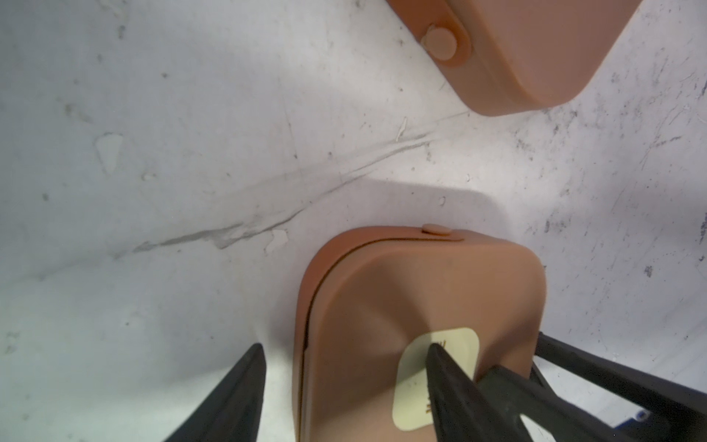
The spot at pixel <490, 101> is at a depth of 10 cm.
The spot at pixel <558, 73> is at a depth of 9 cm.
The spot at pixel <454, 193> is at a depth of 12 cm.
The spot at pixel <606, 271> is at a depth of 18 cm.
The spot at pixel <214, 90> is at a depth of 8 cm.
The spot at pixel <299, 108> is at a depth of 9 cm.
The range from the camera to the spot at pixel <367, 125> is 10 cm.
